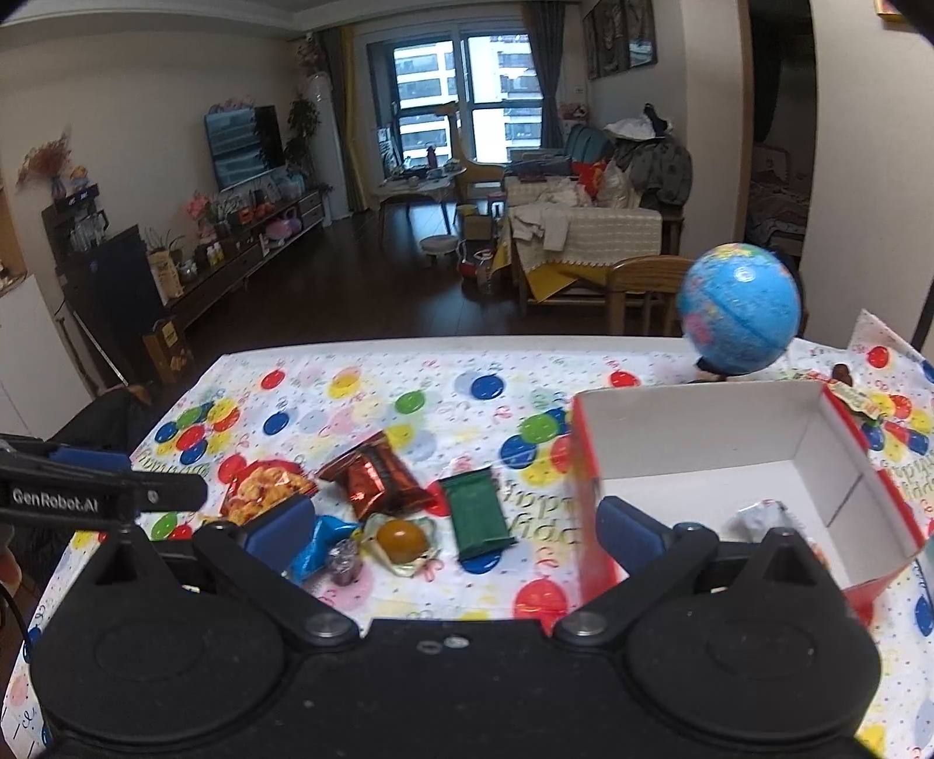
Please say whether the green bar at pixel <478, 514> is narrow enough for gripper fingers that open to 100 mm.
yes

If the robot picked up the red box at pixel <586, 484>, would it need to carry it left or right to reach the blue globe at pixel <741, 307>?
right

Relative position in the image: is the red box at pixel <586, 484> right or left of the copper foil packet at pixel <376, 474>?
right

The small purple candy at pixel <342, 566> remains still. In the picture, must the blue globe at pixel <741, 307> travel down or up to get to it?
down

